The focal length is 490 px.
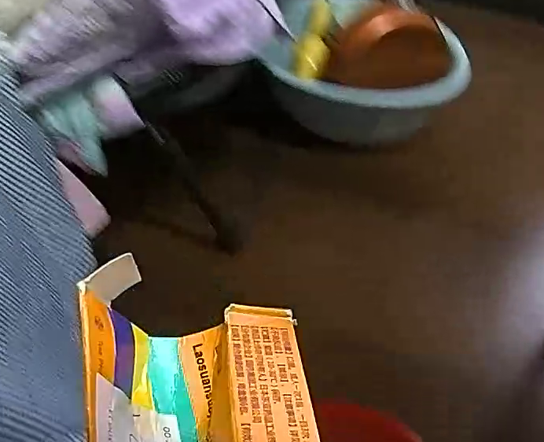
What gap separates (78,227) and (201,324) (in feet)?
0.760

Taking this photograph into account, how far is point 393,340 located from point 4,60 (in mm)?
607

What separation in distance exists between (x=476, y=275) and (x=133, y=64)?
1.780 ft

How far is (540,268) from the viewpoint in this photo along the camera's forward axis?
0.675 metres

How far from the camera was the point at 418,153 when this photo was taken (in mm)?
849

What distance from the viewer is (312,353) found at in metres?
0.625

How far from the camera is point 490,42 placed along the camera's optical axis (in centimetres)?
110.3

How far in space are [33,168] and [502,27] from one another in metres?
1.222

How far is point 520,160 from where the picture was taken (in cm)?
82.4

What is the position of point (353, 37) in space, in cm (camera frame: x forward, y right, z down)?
(72.5, 13.0, -29.5)

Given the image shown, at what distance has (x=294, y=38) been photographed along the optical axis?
34.53 inches

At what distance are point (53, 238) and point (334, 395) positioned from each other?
1.286 ft

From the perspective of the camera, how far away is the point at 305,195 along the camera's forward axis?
80.8 cm

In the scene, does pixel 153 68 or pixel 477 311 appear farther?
pixel 477 311

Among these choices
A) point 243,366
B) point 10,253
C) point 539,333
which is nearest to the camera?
point 243,366

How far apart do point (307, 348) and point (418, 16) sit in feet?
1.841

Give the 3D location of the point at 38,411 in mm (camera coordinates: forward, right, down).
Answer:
(302, -170, 133)

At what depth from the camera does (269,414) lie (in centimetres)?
10.7

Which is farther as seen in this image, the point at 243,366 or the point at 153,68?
the point at 153,68

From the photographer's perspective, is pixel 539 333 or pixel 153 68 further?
pixel 539 333

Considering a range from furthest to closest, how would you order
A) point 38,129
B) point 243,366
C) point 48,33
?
point 38,129, point 48,33, point 243,366

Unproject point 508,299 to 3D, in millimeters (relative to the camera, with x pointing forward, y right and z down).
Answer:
(647, 348, 97)

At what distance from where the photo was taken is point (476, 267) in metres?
0.686
